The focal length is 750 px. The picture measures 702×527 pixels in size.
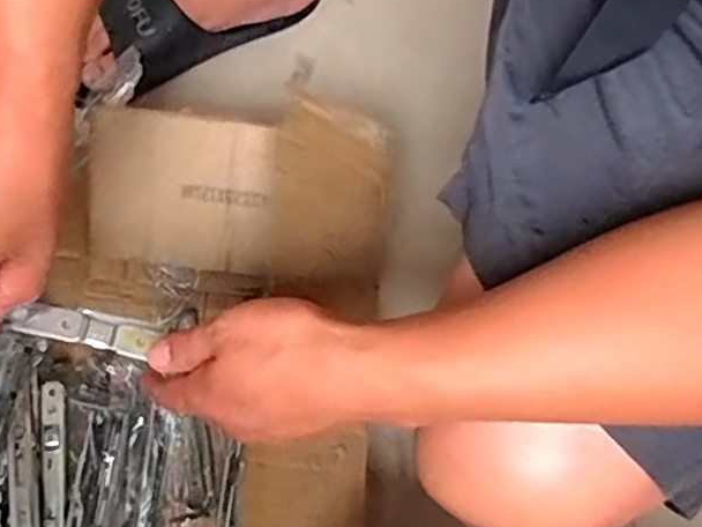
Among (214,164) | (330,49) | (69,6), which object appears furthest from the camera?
(330,49)

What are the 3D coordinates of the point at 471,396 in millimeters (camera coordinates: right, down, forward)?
(53, 63, 361)

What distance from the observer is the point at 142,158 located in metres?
0.618

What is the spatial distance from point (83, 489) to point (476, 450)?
1.209 ft

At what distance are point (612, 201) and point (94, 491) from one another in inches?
18.23

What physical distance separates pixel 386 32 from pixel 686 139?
1.520 feet

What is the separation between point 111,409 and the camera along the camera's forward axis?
0.641 metres

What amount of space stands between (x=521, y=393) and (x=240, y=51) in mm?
543

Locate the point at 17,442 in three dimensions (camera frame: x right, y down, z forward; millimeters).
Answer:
(-286, 153, 596)

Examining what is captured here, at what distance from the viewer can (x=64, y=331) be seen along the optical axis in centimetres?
45.5

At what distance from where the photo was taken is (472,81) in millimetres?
832

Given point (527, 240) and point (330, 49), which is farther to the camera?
point (330, 49)

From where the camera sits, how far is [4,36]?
0.357 metres

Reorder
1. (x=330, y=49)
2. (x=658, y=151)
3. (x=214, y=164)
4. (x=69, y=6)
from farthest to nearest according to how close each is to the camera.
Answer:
(x=330, y=49), (x=214, y=164), (x=658, y=151), (x=69, y=6)

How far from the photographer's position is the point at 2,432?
22.68 inches

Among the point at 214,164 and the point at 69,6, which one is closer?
the point at 69,6

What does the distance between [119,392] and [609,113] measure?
18.18 inches

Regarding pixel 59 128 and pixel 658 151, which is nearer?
pixel 59 128

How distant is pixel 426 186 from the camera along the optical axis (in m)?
0.815

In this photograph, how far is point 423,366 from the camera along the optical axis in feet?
1.186

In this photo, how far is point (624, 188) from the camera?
0.421 metres

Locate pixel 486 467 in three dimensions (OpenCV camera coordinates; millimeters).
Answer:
(68, 109, 411)

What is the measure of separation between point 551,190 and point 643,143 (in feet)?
0.160
